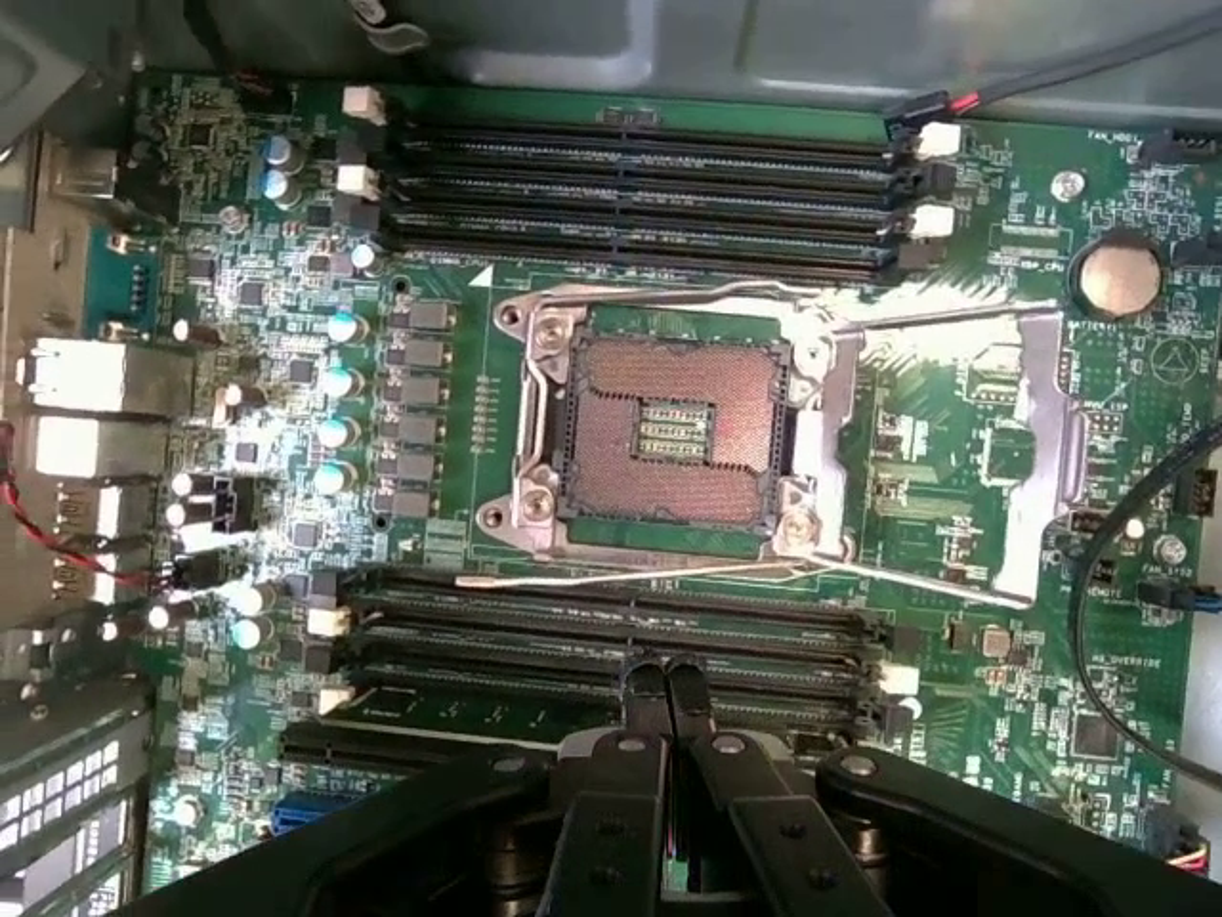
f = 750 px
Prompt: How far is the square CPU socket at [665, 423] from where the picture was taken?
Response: 20.5 cm

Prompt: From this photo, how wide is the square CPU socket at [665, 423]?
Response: 5.8 cm

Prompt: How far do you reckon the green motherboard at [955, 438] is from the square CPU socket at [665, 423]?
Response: 7.8 cm

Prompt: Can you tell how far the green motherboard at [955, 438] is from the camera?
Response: 20.1 cm

